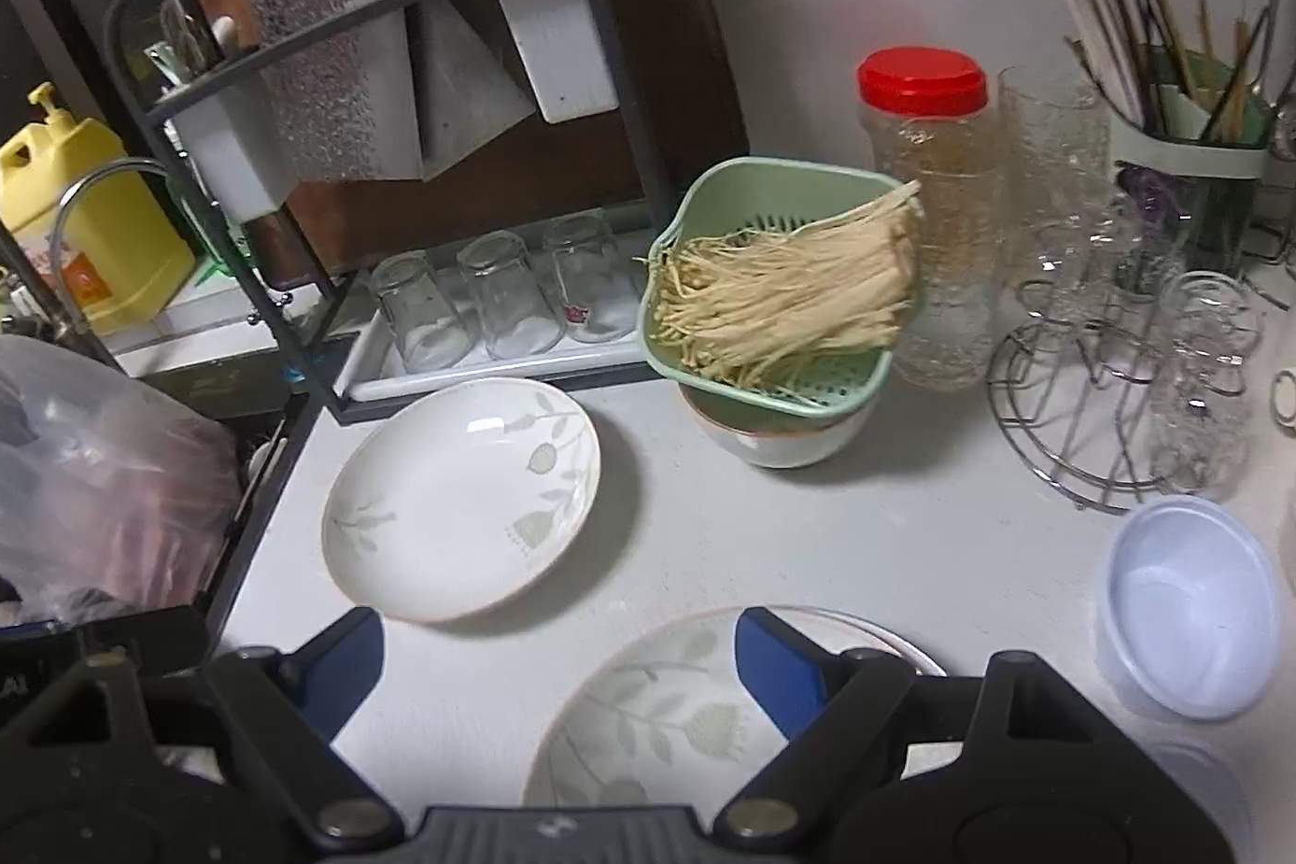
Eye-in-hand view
Operator: depth from camera for the plastic bag at x=90, y=488
Options: 44.3 centimetres | 74.1 centimetres
Robot: 44.3 centimetres
Operator: I'm curious how wide the white bowl at x=473, y=488 is.
Options: 39.2 centimetres | 12.2 centimetres | 26.6 centimetres | 18.0 centimetres
Robot: 18.0 centimetres
Operator: Estimate the distance between the camera and the white bowl at x=473, y=488.
Options: 44.4 centimetres | 9.9 centimetres | 21.0 centimetres
Robot: 44.4 centimetres
